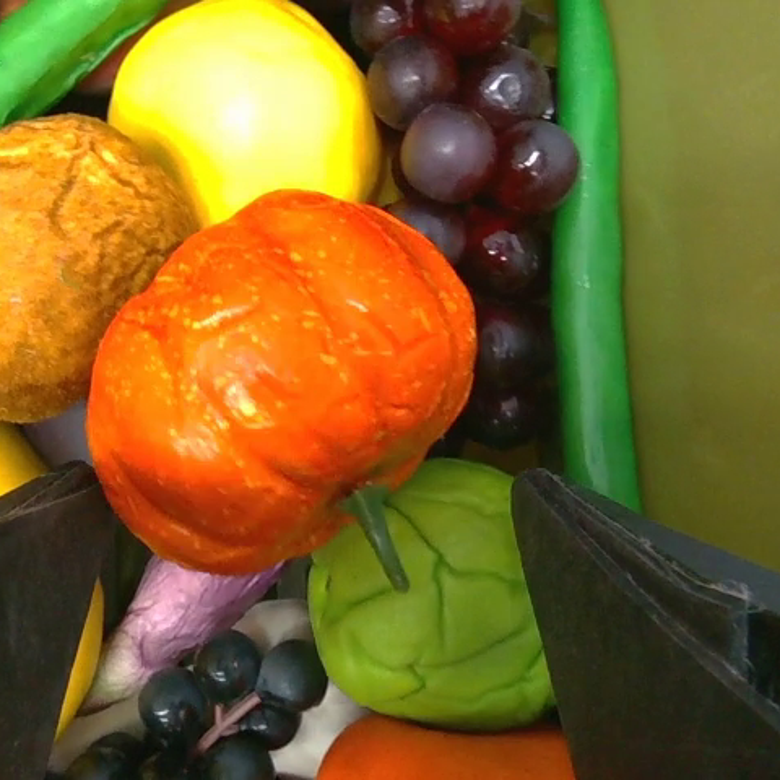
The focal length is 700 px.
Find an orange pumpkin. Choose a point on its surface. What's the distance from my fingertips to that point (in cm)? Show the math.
Where the fingertips would meet: pixel (309, 473), depth: about 14.9 cm
Orange pumpkin: pixel (285, 364), depth: about 10.0 cm
Ahead = object depth - fingertip depth = 10.0 - 14.9 = -4.9 cm
Right of the fingertips: about -0.3 cm
Down from the fingertips: about -2.1 cm
Total distance = sqrt(ahead^2 + right^2 + down^2) = sqrt((-4.9)^2 + (-0.3)^2 + (-2.1)^2) = 5.3 cm
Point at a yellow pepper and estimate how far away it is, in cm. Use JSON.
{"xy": [238, 90], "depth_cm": 15.0}
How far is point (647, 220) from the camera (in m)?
0.158
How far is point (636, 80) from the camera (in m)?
0.161
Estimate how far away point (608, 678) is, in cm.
10.0
